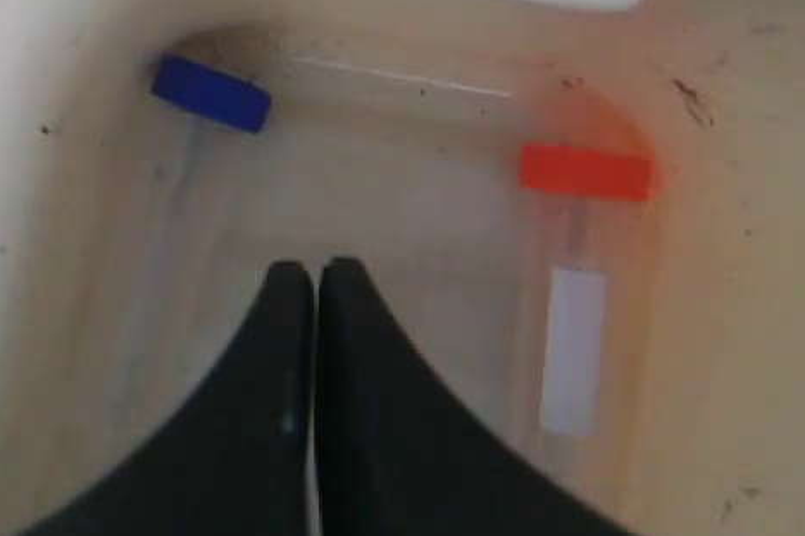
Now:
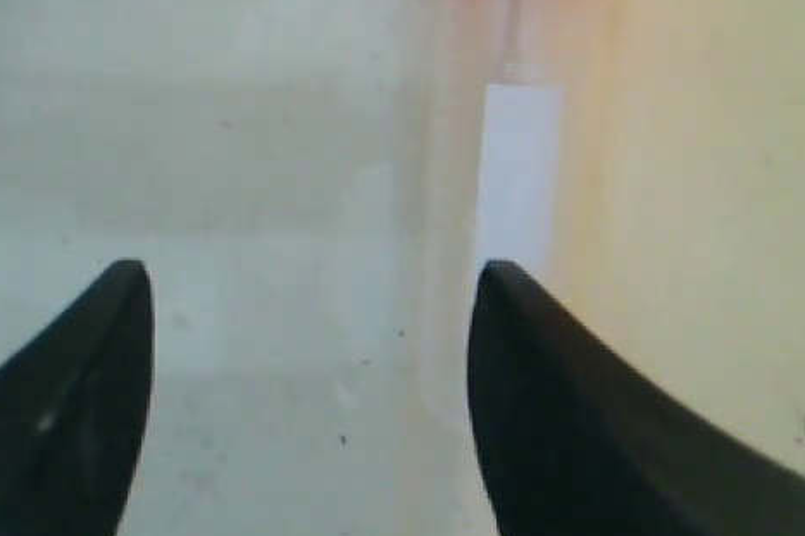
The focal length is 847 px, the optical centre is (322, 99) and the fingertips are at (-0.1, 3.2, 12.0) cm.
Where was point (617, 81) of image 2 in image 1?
[651, 276]
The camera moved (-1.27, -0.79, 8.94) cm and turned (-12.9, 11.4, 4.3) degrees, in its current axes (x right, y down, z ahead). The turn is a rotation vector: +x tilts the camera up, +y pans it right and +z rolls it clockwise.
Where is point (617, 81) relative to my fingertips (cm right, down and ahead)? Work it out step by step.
In image 1: (651, 276)
Lens distortion: small
With the camera's turn undone = (651, 276) rotated by (12.9, -11.4, -4.3) degrees = (469, 61)
Parallax in x = 469 − 617 = -148 px
Pixels from centre = 469 − 322 = 147 px
Depth = (focal length × move right − pixels from centre × move ahead) / parallax = (847 × (-1.27) − 147 × 8.94) / (-148) = (-1075.69 − 1314.18) / (-148) = -2389.87 / (-148) = 16.1 cm
Right of the camera = (x − centre x) × depth / focal length = (617 − 322) × 16.1 / 847 = 5.6 cm
Down from the camera = (y − centre y) × depth / focal length = (81 − 99) × 16.1 / 847 = -0.3 cm
From the fingertips = (right, down, depth) − fingertips = (5.6, -0.3, 16.1) − (-0.1, 3.2, 12.0) = (5.7, -3.5, 4.1) cm
Is that point where the fingertips would close? no
